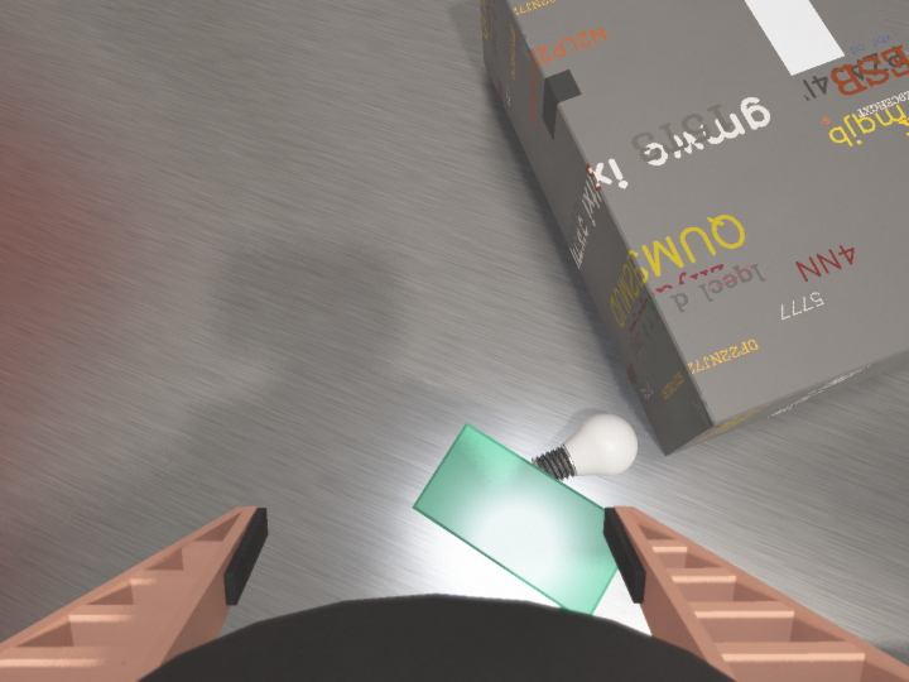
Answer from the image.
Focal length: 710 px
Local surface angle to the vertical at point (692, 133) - 90 deg
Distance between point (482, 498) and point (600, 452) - 0.117 meters
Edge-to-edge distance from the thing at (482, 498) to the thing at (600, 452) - 0.008 meters
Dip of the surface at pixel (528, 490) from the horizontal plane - 0 deg
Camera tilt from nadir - 17 deg
